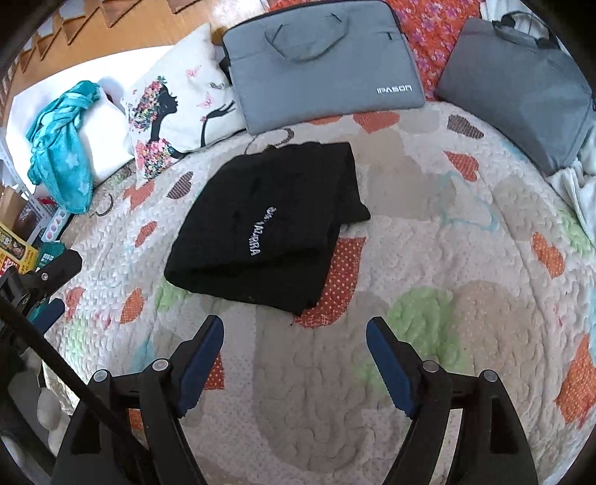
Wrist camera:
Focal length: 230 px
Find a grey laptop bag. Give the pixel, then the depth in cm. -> <320, 60>, 32.4 centimetres
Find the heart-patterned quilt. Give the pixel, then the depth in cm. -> <428, 261>, 17.8 centimetres
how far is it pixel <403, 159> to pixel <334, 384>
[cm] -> Approximately 27.5 centimetres.
